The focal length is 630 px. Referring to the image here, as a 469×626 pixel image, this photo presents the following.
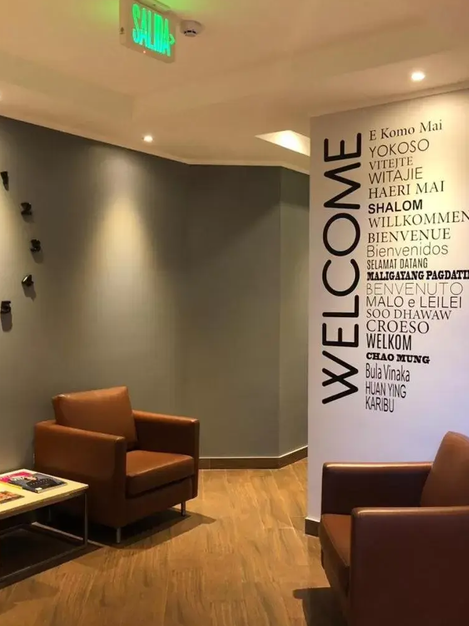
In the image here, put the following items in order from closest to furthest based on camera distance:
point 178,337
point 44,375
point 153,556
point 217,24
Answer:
point 217,24 → point 153,556 → point 44,375 → point 178,337

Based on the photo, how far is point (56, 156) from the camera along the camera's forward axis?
4.48 m

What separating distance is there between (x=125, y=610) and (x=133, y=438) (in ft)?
5.23

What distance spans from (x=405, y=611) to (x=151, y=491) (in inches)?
76.2

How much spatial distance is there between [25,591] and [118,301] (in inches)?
89.4

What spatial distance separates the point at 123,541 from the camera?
3.96 meters

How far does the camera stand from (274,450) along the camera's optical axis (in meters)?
5.58

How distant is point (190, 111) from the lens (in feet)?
13.4

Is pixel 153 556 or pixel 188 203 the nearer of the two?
pixel 153 556

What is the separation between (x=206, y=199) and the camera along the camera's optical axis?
5561 mm

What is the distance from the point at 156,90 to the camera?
413cm

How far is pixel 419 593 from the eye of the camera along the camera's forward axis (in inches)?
99.8

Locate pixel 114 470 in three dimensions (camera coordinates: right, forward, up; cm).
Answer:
(-72, 381, -95)

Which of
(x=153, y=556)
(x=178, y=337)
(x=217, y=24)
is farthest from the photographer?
(x=178, y=337)

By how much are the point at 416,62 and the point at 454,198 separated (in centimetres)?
76

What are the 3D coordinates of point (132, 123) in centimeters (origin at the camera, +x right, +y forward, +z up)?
(-69, 435, 128)

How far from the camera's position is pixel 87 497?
3.93 m

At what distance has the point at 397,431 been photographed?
369 centimetres

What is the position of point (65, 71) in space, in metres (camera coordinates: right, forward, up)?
(-0.99, 3.81, 1.42)

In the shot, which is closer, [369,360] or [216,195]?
[369,360]

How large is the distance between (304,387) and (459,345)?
2.57m

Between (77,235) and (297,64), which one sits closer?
(297,64)

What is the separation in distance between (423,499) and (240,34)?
2.50 m
